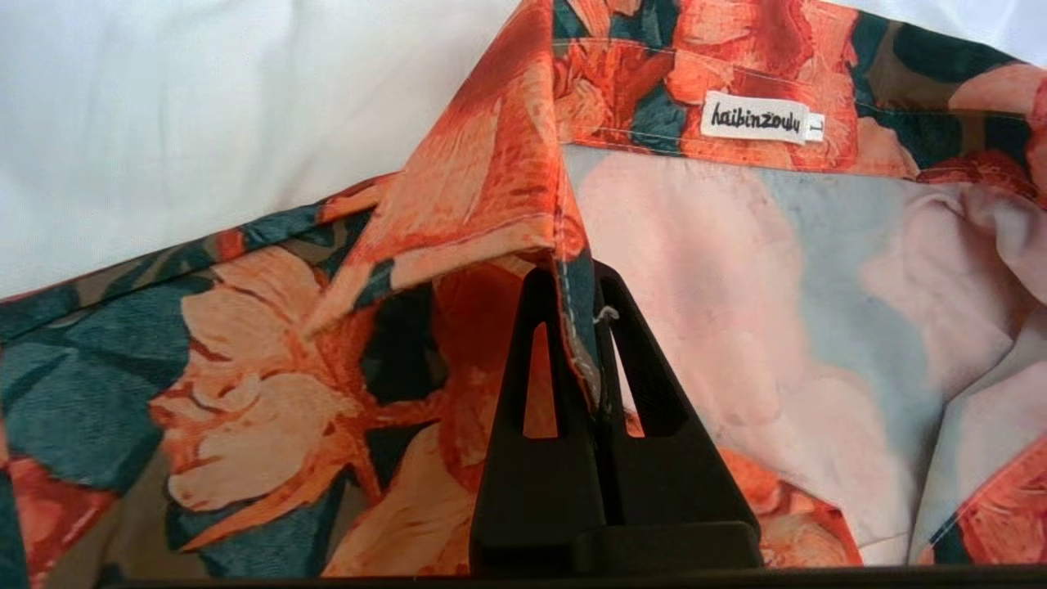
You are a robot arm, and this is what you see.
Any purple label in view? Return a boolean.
False
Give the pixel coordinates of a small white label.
x=755, y=118
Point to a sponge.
No sponge in this image
